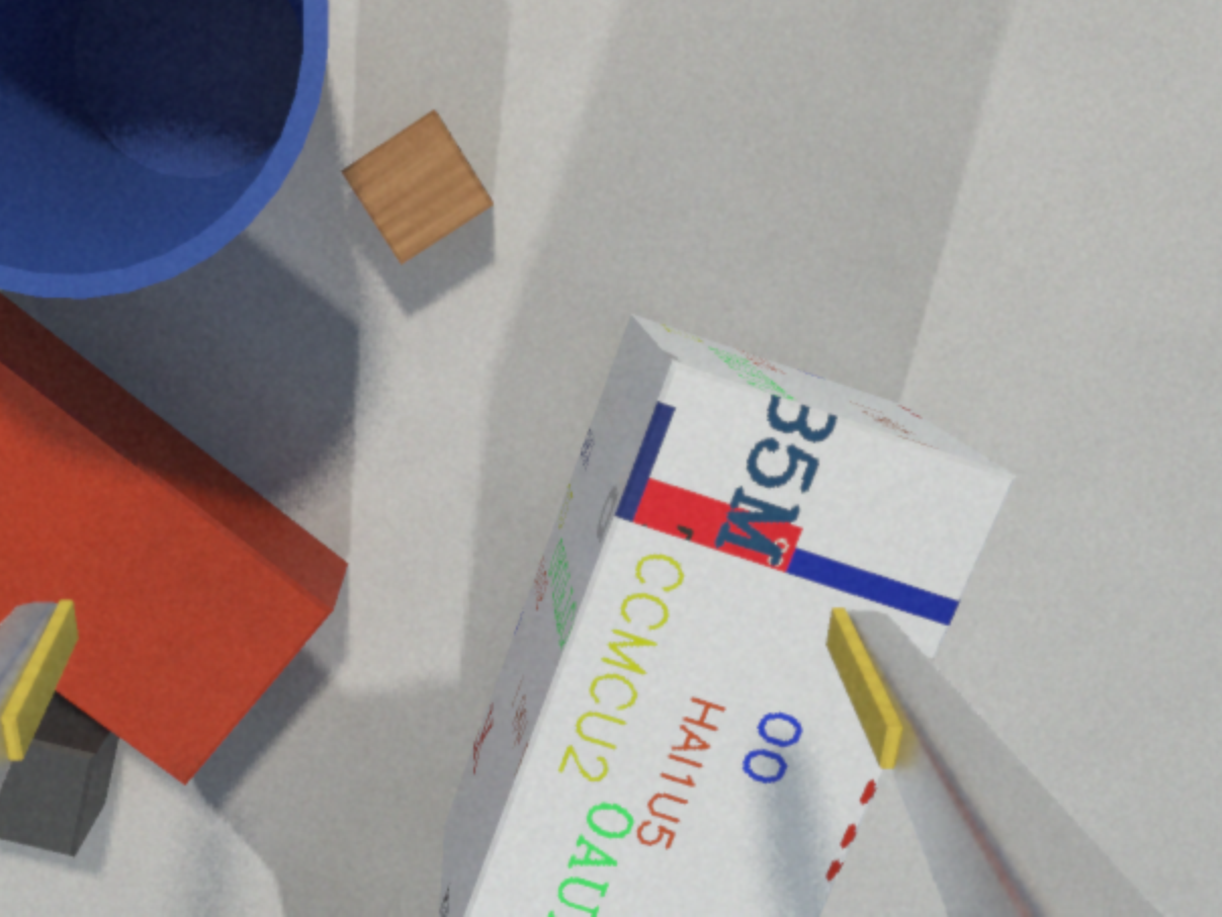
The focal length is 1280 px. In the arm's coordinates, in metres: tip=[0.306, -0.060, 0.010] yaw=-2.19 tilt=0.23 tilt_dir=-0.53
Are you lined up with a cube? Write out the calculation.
Cube: at (417, 187)
Spot straight below the gripper: (464, 423)
Offset right in the image: about -0.009 m
Offset up in the image: about 0.045 m
Image right, in the arm's axes = (cos(yaw), sin(yaw)) = (cos(-2.19), sin(-2.19)) = (-0.580, -0.814)
Image up, in the arm's axes = (-sin(yaw), cos(yaw)) = (0.814, -0.580)
Move = offset right * image right + offset up * image up = -0.009 * (-0.580, -0.814) + 0.045 * (0.814, -0.580) = (0.042, -0.019) m
New position = tip + move = (0.306, -0.060) + (0.042, -0.019) = (0.348, -0.079) m
Distance to move = sqrt(0.042^2 + (-0.019)^2) = 0.046 m
Lined up (within 0.02 m)? 0.046 >= 0.02, so no
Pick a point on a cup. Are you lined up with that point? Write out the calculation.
Cup: at (57, 98)
Spot straight below the gripper: (464, 423)
Offset right in the image: about -0.070 m
Offset up in the image: about 0.059 m
Image right, in the arm's axes = (cos(yaw), sin(yaw)) = (cos(-2.19), sin(-2.19)) = (-0.580, -0.814)
Image up, in the arm's axes = (-sin(yaw), cos(yaw)) = (0.814, -0.580)
Move = offset right * image right + offset up * image up = -0.070 * (-0.580, -0.814) + 0.059 * (0.814, -0.580) = (0.089, 0.023) m
New position = tip + move = (0.306, -0.060) + (0.089, 0.023) = (0.395, -0.037) m
Distance to move = sqrt(0.089^2 + 0.023^2) = 0.092 m
Lined up (within 0.02 m)? 0.092 >= 0.02, so no
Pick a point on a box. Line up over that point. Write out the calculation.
Box: at (709, 642)
Spot straight below the gripper: (464, 423)
Offset right in the image: about 0.039 m
Offset up in the image: about -0.022 m
Image right, in the arm's axes = (cos(yaw), sin(yaw)) = (cos(-2.19), sin(-2.19)) = (-0.580, -0.814)
Image up, in the arm's axes = (-sin(yaw), cos(yaw)) = (0.814, -0.580)
Move = offset right * image right + offset up * image up = 0.039 * (-0.580, -0.814) + (-0.022) * (0.814, -0.580) = (-0.041, -0.019) m
New position = tip + move = (0.306, -0.060) + (-0.041, -0.019) = (0.265, -0.079) m
Distance to move = sqrt((-0.041)^2 + (-0.019)^2) = 0.045 m
Lined up before the move (within 0.02 m)? 0.045 >= 0.02, so no
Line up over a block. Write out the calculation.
Block: at (9, 476)
Spot straight below the gripper: (464, 423)
Offset right in the image: about -0.078 m
Offset up in the image: about -0.004 m
Image right, in the arm's axes = (cos(yaw), sin(yaw)) = (cos(-2.19), sin(-2.19)) = (-0.580, -0.814)
Image up, in the arm's axes = (-sin(yaw), cos(yaw)) = (0.814, -0.580)
Move = offset right * image right + offset up * image up = -0.078 * (-0.580, -0.814) + (-0.004) * (0.814, -0.580) = (0.042, 0.066) m
New position = tip + move = (0.306, -0.060) + (0.042, 0.066) = (0.348, 0.006) m
Distance to move = sqrt(0.042^2 + 0.066^2) = 0.078 m
Lined up before the move (within 0.02 m)? 0.078 >= 0.02, so no
